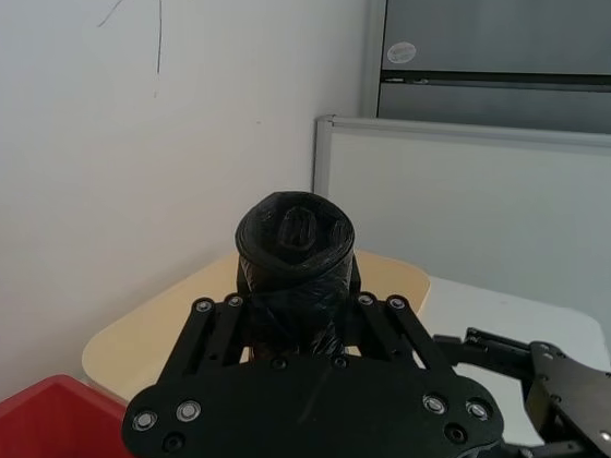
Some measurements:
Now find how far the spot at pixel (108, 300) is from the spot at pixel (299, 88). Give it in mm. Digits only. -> 464
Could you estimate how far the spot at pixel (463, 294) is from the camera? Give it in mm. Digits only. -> 619
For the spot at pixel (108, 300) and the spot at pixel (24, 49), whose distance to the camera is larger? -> spot at pixel (108, 300)
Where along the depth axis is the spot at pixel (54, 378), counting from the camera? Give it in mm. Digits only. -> 335
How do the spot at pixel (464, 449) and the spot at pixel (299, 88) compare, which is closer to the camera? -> spot at pixel (464, 449)
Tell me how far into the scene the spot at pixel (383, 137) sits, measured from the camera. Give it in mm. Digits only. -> 751
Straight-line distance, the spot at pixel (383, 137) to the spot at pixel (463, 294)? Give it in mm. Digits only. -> 298
